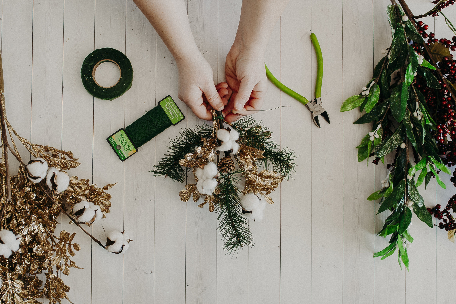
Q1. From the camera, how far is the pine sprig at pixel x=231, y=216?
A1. About 49.4 centimetres.

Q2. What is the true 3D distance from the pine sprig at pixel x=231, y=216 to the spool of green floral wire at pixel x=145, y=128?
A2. About 20.9 centimetres.

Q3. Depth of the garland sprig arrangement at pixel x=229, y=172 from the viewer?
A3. About 48.2 centimetres.

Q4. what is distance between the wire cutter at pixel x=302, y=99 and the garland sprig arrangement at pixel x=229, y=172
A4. About 19.0 centimetres.

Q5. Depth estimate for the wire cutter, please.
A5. About 54.7 centimetres.

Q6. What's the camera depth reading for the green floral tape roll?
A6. About 53.1 centimetres.

